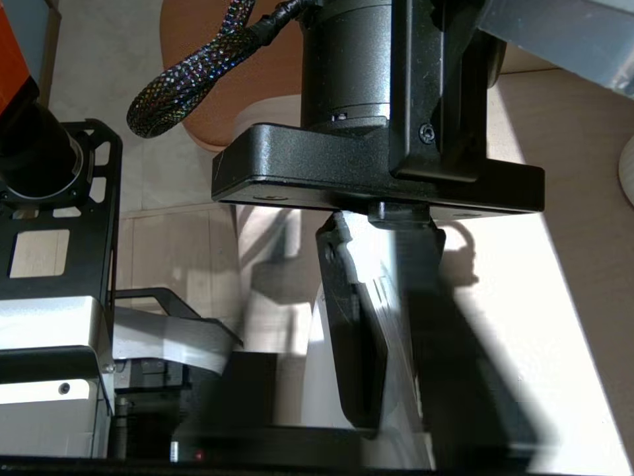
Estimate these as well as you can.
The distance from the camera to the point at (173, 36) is 79.0cm.
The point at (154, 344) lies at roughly 79.3cm from the camera.
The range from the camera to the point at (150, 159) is 130.5cm.
